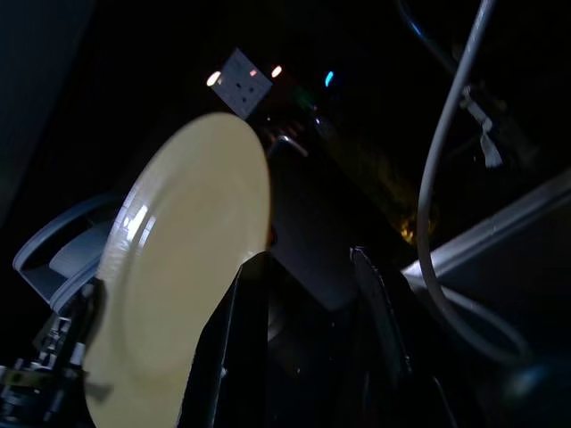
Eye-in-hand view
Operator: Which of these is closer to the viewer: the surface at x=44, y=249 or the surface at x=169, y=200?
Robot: The surface at x=169, y=200.
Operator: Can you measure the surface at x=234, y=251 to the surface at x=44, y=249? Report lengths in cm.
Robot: 58.2 cm.
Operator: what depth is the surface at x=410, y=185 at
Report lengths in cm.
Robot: 50.5 cm.
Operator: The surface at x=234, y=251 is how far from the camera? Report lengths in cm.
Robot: 19.6 cm.
